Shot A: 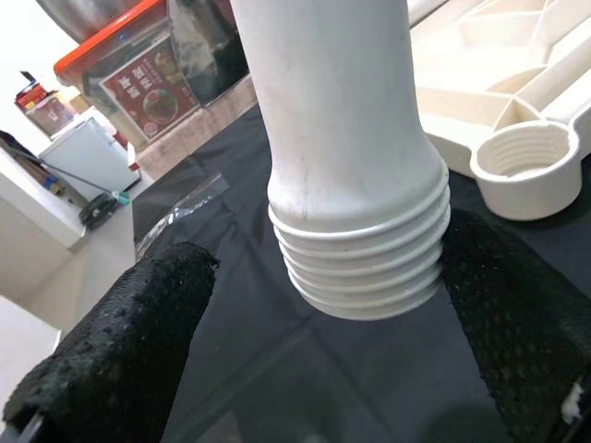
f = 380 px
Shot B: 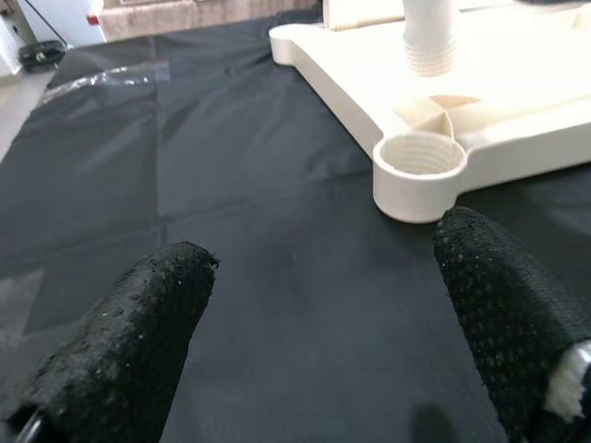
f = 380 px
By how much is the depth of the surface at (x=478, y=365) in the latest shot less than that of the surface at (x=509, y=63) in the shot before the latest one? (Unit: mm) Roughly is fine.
265 millimeters.

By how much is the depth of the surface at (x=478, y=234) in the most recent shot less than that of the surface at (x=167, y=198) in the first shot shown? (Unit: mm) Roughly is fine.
537 millimeters.

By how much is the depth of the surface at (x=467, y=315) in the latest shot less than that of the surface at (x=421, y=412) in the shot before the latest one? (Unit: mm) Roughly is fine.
107 millimeters.

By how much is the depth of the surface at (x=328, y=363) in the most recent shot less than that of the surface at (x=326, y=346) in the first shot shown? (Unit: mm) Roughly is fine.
75 millimeters.

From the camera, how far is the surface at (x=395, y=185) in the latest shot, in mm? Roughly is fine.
223 millimeters.

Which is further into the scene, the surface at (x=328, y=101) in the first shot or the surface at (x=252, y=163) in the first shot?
The surface at (x=252, y=163) in the first shot.

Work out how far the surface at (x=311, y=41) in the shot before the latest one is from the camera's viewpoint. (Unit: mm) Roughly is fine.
64 millimeters.

